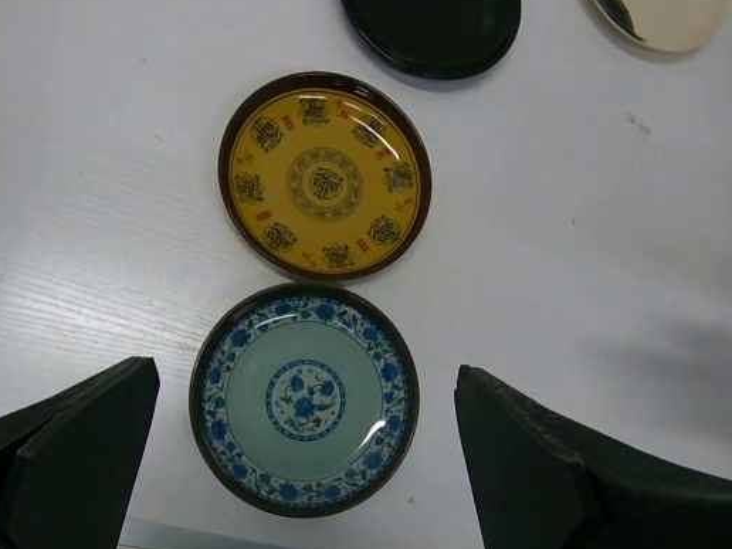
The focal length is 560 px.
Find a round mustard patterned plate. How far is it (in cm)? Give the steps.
Location: (322, 165)
Edge pixels: (219, 175), (430, 175)
Size in the image = 430 - 219 = 211 px
Physical size ~ 15.1 cm
Distance from the camera = focal length * physical size / size in the image = 560 * 15.1 / 211 = 40.1 cm
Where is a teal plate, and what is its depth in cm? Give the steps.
Location: (304, 389)
Edge pixels: (304, 285), (304, 517)
Size in the image = 517 - 285 = 232 px
Physical size ~ 14.9 cm
Distance from the camera = focal length * physical size / size in the image = 560 * 14.9 / 232 = 36.0 cm
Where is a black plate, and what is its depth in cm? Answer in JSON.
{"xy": [443, 23], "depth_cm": 43.2}
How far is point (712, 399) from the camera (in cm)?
44.4
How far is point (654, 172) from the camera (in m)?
0.46
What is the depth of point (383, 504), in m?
0.38
